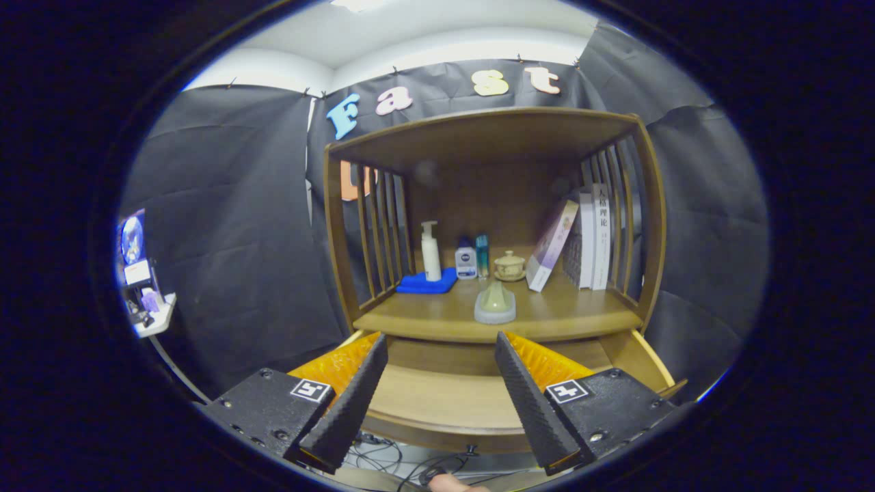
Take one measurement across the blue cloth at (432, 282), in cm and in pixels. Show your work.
True span ≈ 16.2 cm
Endpoints: (397, 288), (457, 278)
Span in the image = √((457 − 397)² + (288 − 278)²) = 61 px
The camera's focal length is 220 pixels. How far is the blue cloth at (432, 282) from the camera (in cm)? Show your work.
Distance = focal length × true span / span in the image = 220 × 16.2 / 61 = 58.4 cm
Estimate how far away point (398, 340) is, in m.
0.483
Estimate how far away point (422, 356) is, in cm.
41.7
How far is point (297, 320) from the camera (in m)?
0.949
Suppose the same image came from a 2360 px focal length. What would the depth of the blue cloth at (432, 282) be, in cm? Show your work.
Distance = focal length × true span / span in the image = 2360 × 16.2 / 61 = 626.8 cm
